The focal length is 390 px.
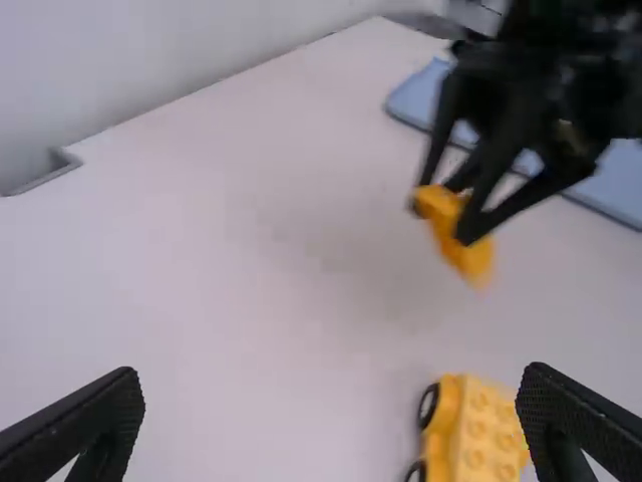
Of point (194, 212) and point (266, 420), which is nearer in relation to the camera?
point (266, 420)

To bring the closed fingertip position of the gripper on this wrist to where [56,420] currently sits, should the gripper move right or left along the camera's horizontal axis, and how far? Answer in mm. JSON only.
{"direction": "left", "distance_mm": 47}

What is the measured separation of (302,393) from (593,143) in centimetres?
21.1

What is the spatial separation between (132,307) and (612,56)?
29.3cm

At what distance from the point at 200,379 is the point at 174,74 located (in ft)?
1.212

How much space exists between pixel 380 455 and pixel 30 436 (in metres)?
0.207

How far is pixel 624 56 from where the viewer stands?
159 millimetres

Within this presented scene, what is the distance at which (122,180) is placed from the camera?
1.119 ft

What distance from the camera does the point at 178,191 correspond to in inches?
13.63

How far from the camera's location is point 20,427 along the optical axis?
0.064 metres

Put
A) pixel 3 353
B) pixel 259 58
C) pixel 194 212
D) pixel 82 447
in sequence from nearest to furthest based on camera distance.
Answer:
pixel 82 447 < pixel 3 353 < pixel 194 212 < pixel 259 58

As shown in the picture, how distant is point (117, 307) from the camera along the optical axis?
0.258m

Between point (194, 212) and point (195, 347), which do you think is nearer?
point (195, 347)

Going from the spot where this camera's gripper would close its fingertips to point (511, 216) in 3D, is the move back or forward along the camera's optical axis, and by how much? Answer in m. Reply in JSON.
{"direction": "forward", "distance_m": 0.106}

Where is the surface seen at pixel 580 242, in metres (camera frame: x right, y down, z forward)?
(0.271, -0.003, 0.420)

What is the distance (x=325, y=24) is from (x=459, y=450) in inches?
28.24

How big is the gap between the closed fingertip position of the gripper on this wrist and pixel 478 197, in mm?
131

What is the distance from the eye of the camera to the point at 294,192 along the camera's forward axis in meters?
0.378

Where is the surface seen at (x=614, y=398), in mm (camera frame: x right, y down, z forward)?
(214, 115, 292)

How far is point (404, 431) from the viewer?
0.242 m

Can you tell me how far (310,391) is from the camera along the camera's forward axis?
247 millimetres

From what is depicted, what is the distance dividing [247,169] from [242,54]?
25.1 centimetres

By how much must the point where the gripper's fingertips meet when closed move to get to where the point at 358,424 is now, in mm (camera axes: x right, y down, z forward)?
(17, 75, 144)

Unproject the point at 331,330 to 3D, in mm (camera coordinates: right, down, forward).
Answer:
(1, 61, 280)

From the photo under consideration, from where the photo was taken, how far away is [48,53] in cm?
32.7

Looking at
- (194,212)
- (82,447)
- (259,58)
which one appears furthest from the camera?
(259,58)

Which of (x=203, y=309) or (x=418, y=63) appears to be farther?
(x=418, y=63)
